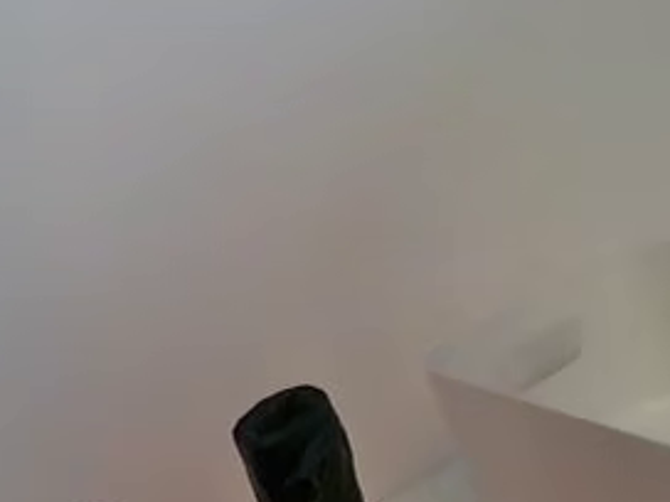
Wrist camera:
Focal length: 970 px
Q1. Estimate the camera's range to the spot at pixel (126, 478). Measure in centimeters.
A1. Roughly 53.0 cm from the viewpoint.

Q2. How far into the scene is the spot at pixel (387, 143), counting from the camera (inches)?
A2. Estimated at 23.6 in.

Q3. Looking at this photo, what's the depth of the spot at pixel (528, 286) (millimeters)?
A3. I'd estimate 674 mm.

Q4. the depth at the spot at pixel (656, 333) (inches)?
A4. Looks like 24.8 in.

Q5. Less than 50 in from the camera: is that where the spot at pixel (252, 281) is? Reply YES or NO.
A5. YES

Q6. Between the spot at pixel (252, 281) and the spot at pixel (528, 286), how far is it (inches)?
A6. They're about 8.4 in apart.

